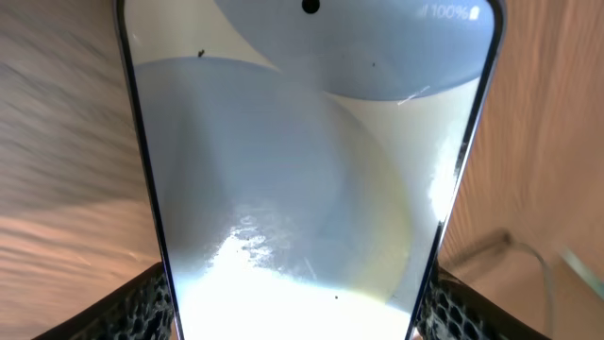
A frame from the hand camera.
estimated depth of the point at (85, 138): 9.2 cm.
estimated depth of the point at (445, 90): 6.5 cm.
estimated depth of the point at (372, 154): 7.1 cm.
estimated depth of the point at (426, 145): 7.0 cm.
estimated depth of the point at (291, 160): 7.1 cm.
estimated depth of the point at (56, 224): 11.2 cm.
